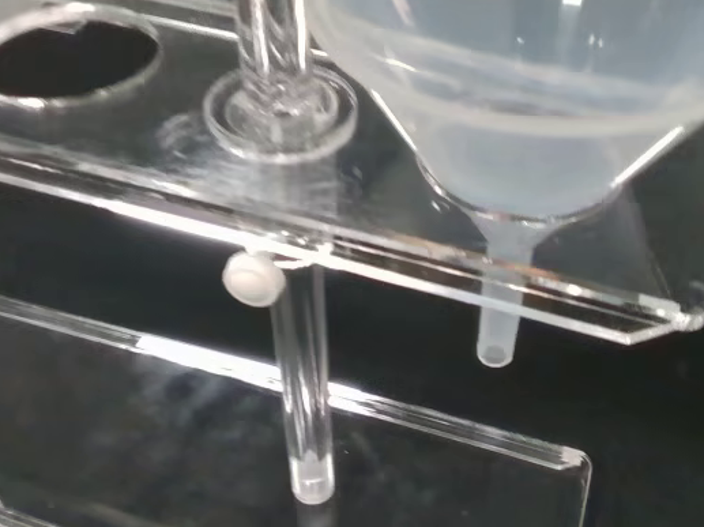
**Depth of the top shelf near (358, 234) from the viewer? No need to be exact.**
167 millimetres

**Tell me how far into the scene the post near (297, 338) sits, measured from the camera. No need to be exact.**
244 millimetres

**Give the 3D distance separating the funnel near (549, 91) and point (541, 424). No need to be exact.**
191 millimetres

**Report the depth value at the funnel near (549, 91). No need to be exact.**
187 millimetres

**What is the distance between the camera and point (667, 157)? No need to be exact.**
181 millimetres

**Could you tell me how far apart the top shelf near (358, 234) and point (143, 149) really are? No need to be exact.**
53 millimetres

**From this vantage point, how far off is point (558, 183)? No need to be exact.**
147 millimetres

